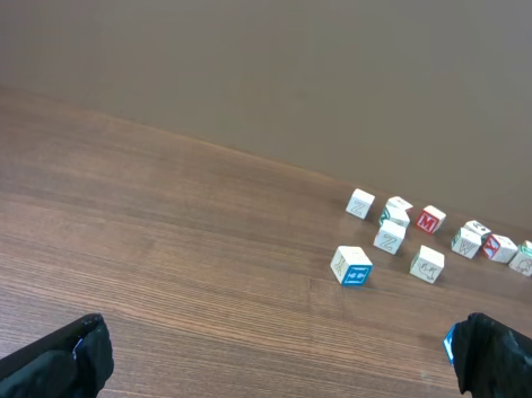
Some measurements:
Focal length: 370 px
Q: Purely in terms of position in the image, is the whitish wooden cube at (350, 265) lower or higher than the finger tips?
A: Higher
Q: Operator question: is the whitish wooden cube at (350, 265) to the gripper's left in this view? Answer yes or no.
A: No
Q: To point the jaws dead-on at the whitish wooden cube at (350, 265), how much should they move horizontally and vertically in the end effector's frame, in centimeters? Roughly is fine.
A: Right: 7 cm, down: 15 cm
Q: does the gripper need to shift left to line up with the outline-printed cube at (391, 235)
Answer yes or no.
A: No
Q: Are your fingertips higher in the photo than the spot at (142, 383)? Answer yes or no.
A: Yes
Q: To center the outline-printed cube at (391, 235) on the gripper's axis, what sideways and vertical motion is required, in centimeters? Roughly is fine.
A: Right: 13 cm, down: 17 cm
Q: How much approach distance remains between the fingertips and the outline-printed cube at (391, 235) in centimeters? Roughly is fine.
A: Roughly 33 cm
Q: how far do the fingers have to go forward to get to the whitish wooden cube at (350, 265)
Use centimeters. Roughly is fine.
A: Roughly 25 cm
